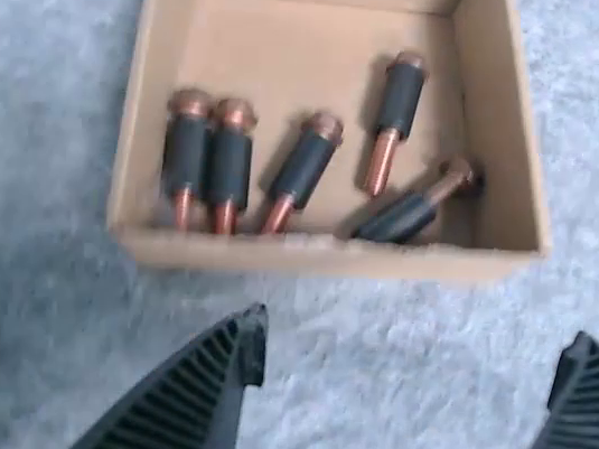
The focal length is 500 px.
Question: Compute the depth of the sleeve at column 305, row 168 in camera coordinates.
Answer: 21.3 centimeters.

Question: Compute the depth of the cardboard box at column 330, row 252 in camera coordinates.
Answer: 17.7 centimeters.

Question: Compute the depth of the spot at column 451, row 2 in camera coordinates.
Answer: 26.2 centimeters.

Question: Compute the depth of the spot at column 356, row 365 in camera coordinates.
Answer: 20.0 centimeters.

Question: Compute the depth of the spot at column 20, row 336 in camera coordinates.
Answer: 19.4 centimeters.

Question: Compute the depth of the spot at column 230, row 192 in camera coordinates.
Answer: 20.8 centimeters.

